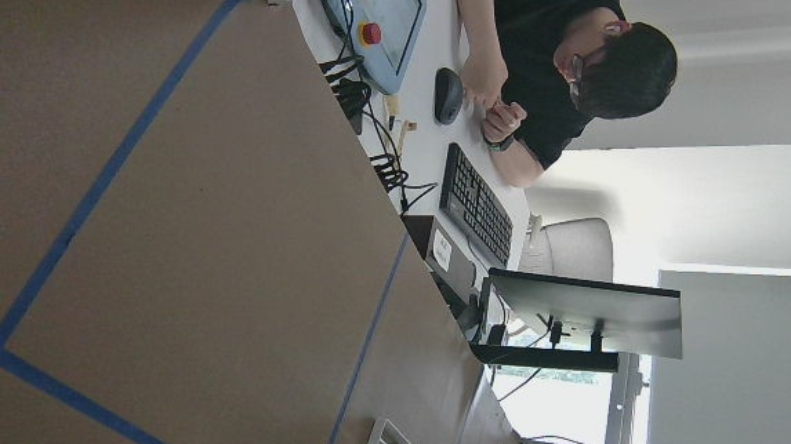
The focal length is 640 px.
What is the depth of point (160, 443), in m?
0.492
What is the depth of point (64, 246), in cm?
41.1
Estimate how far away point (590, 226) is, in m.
2.524
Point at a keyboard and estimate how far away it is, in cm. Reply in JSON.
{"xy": [471, 204], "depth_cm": 136.6}
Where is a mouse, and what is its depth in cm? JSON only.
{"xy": [449, 87], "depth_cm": 120.2}
